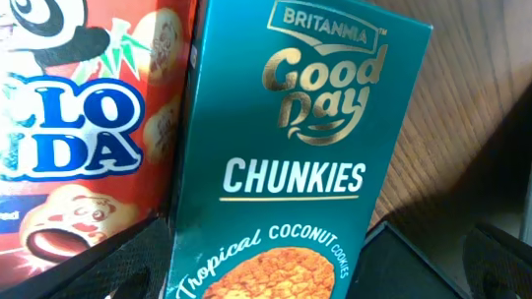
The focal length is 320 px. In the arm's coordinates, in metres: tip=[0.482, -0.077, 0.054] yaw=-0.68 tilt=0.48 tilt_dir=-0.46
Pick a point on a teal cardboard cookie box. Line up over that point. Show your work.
Teal cardboard cookie box: pixel (306, 58)
Where the gripper would land: (282, 195)
Error right in the picture ≈ 0.010 m
Error up in the picture ≈ 0.048 m
Picture right, in the arm's axes = (cos(yaw), sin(yaw)) = (cos(-0.68), sin(-0.68)) = (0.778, -0.629)
Picture up, in the arm's axes = (-sin(yaw), cos(yaw)) = (0.629, 0.778)
Move = error right * picture right + error up * picture up = 0.010 * (0.778, -0.629) + 0.048 * (0.629, 0.778) = (0.038, 0.031) m
New position = tip + move = (0.482, -0.077) + (0.038, 0.031) = (0.520, -0.046) m
Length of the move = sqrt(0.038^2 + 0.031^2) = 0.049 m
Lined up before moving (within 0.02 m)? 0.049 >= 0.02, so no
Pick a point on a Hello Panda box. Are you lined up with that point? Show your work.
Hello Panda box: pixel (97, 0)
Where the gripper would land: (282, 195)
Error right in the picture ≈ -0.044 m
Error up in the picture ≈ 0.065 m
Picture right, in the arm's axes = (cos(yaw), sin(yaw)) = (cos(-0.68), sin(-0.68)) = (0.778, -0.629)
Picture up, in the arm's axes = (-sin(yaw), cos(yaw)) = (0.629, 0.778)
Move = error right * picture right + error up * picture up = -0.044 * (0.778, -0.629) + 0.065 * (0.629, 0.778) = (0.007, 0.078) m
New position = tip + move = (0.482, -0.077) + (0.007, 0.078) = (0.489, 0.001) m
Length of the move = sqrt(0.007^2 + 0.078^2) = 0.078 m
Lined up (within 0.02 m)? 0.078 >= 0.02, so no
